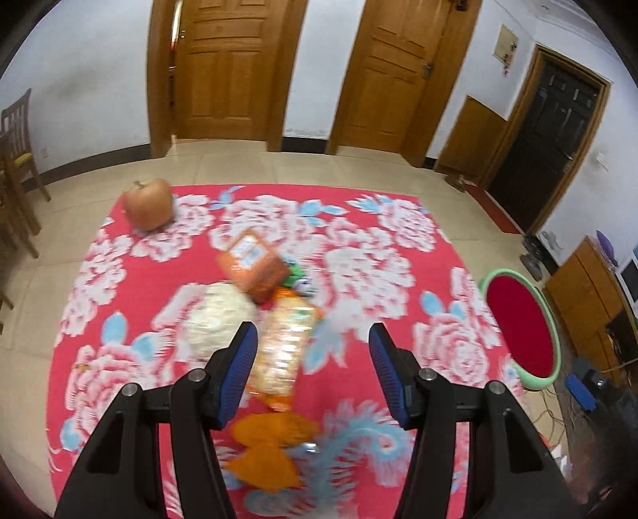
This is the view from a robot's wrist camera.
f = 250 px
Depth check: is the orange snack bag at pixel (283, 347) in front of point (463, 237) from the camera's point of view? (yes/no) Yes
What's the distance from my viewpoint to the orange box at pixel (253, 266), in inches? 7.7 in
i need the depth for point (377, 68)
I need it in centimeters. 145.6 cm
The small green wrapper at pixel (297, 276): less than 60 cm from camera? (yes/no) Yes
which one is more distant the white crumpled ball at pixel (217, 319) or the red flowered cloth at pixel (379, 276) The red flowered cloth
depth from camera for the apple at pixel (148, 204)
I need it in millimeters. 234 mm
